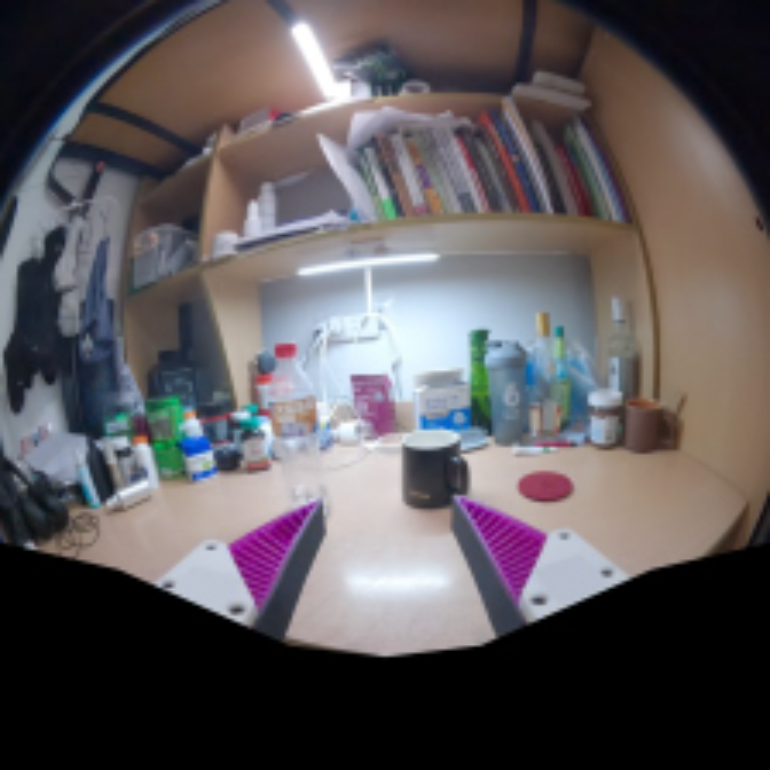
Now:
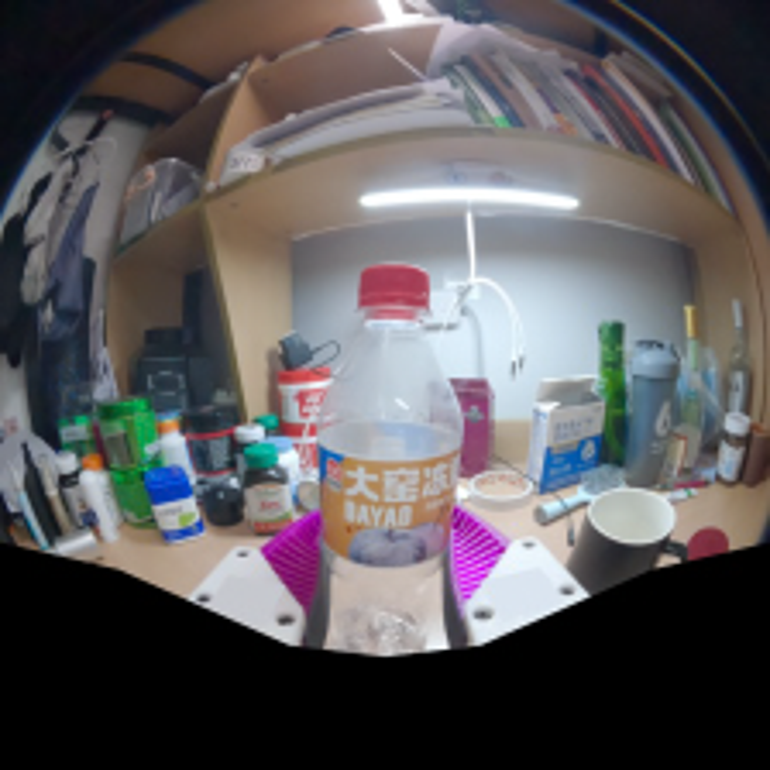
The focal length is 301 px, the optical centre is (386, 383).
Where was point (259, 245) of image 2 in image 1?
[238, 291]
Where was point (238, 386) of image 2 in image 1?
[232, 387]
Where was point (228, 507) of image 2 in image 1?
[230, 458]
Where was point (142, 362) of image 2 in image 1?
[161, 375]
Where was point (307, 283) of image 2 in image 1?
[272, 311]
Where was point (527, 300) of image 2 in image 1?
[428, 315]
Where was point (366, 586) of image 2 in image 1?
[289, 439]
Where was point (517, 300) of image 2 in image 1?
[420, 316]
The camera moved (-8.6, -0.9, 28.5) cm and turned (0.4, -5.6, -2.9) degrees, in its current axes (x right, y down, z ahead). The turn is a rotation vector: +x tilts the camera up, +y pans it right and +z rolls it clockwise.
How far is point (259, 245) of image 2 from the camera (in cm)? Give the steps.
In image 1: (238, 291)
Lens distortion: too large to triangulate
Depth by eye ≈ 48.0 cm
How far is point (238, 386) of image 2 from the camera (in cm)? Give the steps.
In image 1: (232, 387)
Lens distortion: too large to triangulate
Depth by eye ≈ 46.1 cm
